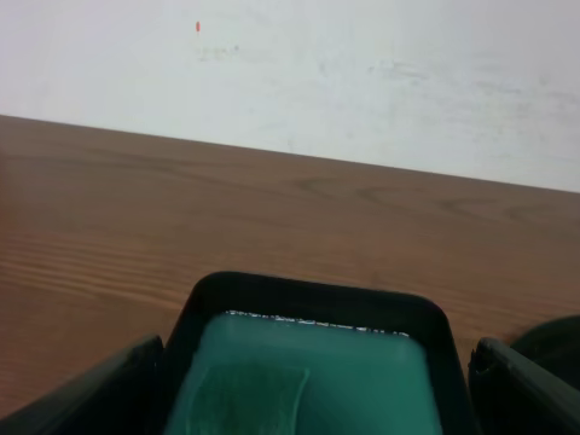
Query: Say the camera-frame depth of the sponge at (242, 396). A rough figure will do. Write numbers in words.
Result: twenty-five centimetres
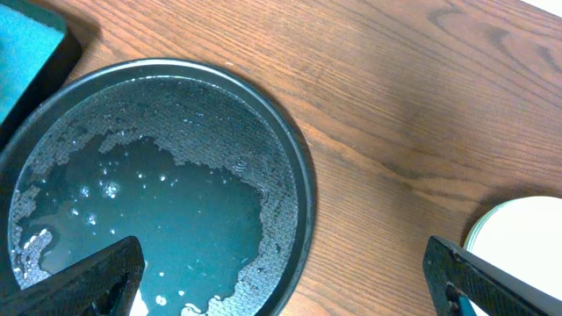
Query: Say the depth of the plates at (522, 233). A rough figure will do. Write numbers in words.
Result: thirty-five centimetres
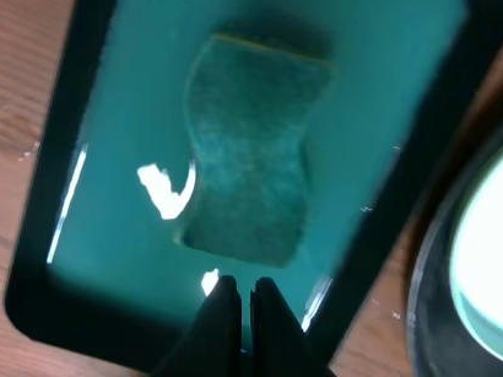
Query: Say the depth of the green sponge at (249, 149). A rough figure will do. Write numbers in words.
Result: twenty-one centimetres
